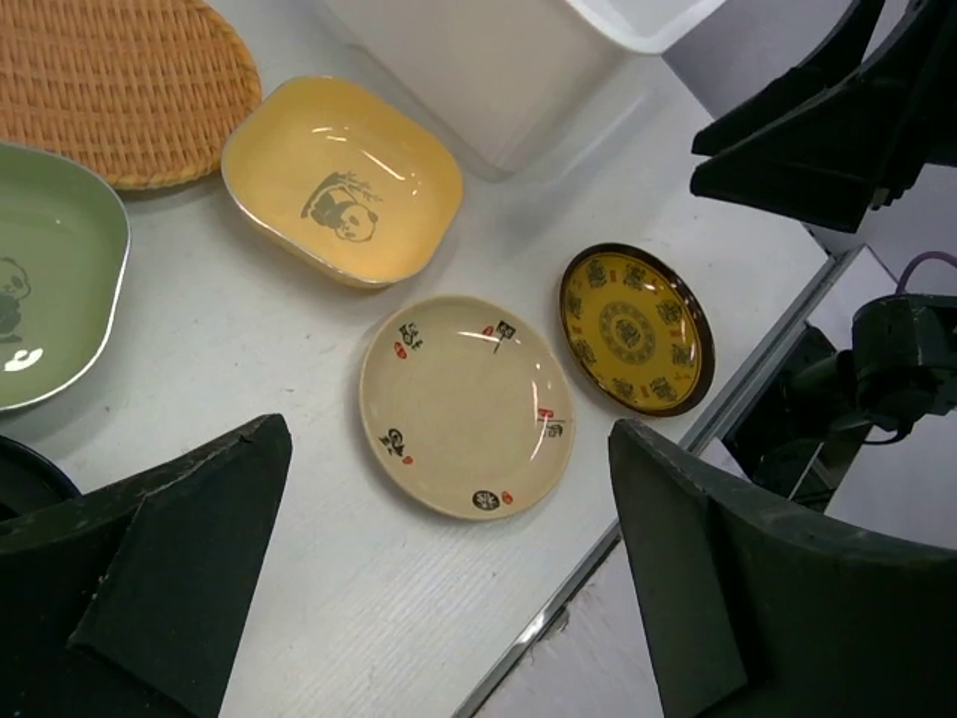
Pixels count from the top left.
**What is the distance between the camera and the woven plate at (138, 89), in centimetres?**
around 37 centimetres

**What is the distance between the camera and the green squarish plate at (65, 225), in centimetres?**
around 32 centimetres

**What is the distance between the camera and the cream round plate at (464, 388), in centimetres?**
around 40 centimetres

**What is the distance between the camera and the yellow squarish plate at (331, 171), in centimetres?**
around 41 centimetres

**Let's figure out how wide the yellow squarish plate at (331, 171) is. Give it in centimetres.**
around 14 centimetres

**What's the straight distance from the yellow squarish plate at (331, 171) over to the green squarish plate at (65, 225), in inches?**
around 7 inches

